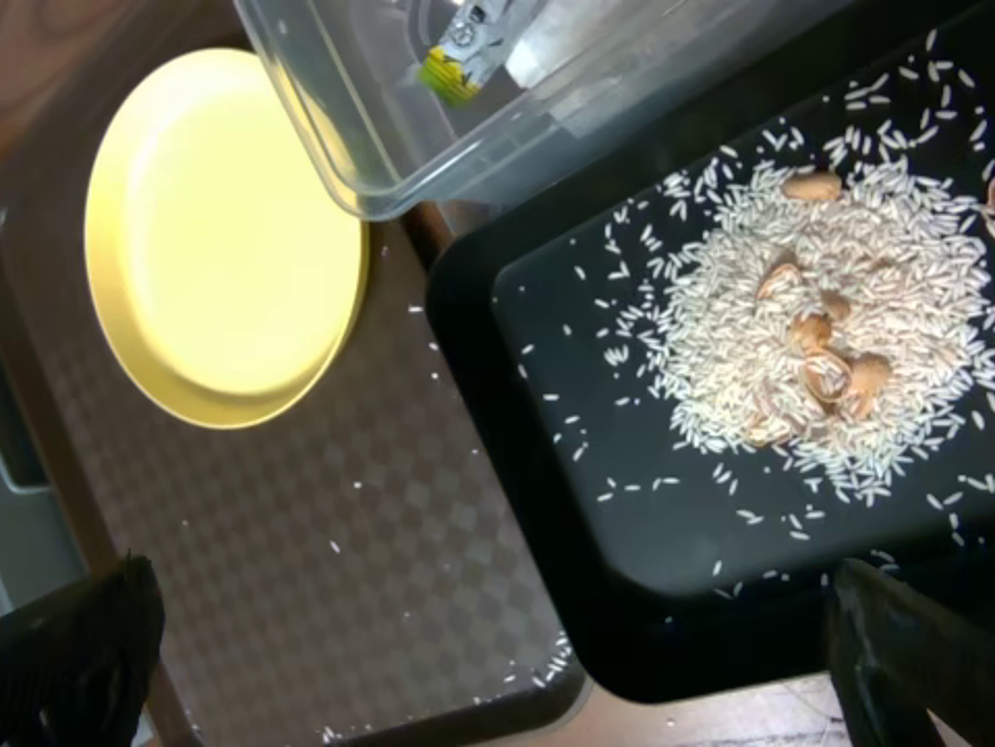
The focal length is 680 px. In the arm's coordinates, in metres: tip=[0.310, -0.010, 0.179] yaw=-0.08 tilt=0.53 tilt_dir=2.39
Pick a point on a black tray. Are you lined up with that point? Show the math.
Black tray: at (670, 642)
Where the gripper would land: (685, 417)
Offset right in the picture ≈ -0.002 m
Offset up in the picture ≈ -0.091 m
Picture right, in the arm's axes = (cos(yaw), sin(yaw)) = (cos(-0.08), sin(-0.08)) = (0.997, -0.080)
Picture up, in the arm's axes = (-sin(yaw), cos(yaw)) = (0.080, 0.997)
Move = offset right × picture right + offset up × picture up = -0.002 × (0.997, -0.080) + (-0.091) × (0.080, 0.997) = (-0.009, -0.091) m
Target = tip + move = (0.310, -0.010) + (-0.009, -0.091) = (0.301, -0.101) m
Distance to move = √((-0.009)² + (-0.091)²) = 0.091 m
Lined up (within 0.02 m)? 0.091 ≥ 0.02, so no
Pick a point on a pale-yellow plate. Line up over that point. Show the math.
Pale-yellow plate: at (224, 247)
Where the gripper would land: (685, 417)
Offset right in the picture ≈ -0.235 m
Offset up in the picture ≈ 0.070 m
Picture right, in the arm's axes = (cos(yaw), sin(yaw)) = (cos(-0.08), sin(-0.08)) = (0.997, -0.080)
Picture up, in the arm's axes = (-sin(yaw), cos(yaw)) = (0.080, 0.997)
Move = offset right × picture right + offset up × picture up = -0.235 × (0.997, -0.080) + 0.070 × (0.080, 0.997) = (-0.229, 0.089) m
Target = tip + move = (0.310, -0.010) + (-0.229, 0.089) = (0.081, 0.079) m
Distance to move = √((-0.229)² + 0.089²) = 0.246 m
Lined up already (within 0.02 m)? 0.246 ≥ 0.02, so no
